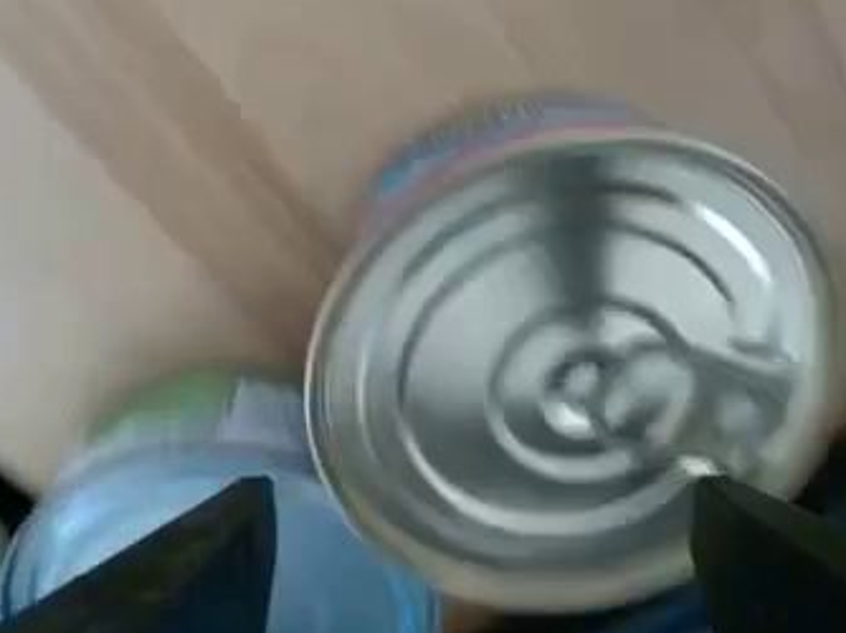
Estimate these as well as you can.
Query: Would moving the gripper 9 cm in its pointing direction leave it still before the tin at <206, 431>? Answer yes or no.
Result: no
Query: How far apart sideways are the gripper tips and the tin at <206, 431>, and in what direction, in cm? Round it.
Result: 6 cm to the left or so.
